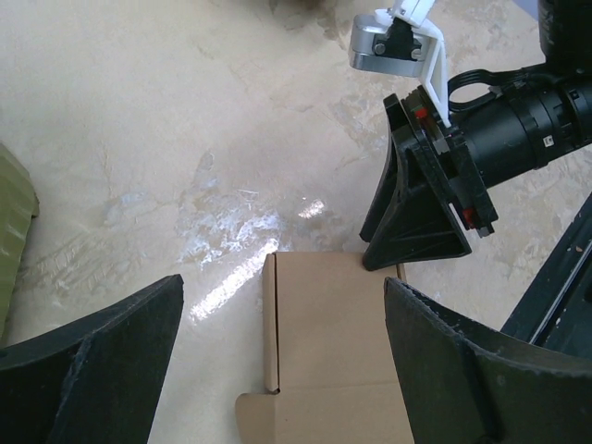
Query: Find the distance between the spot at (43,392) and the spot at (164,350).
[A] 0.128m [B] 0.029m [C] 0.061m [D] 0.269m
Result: [C] 0.061m
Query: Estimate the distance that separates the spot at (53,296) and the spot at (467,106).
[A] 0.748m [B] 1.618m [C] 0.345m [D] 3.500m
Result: [C] 0.345m
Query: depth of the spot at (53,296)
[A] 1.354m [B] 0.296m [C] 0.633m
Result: [B] 0.296m
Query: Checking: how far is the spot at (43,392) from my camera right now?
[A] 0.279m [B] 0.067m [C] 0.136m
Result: [B] 0.067m
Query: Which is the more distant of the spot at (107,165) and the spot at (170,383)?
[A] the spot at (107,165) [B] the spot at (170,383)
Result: [A] the spot at (107,165)
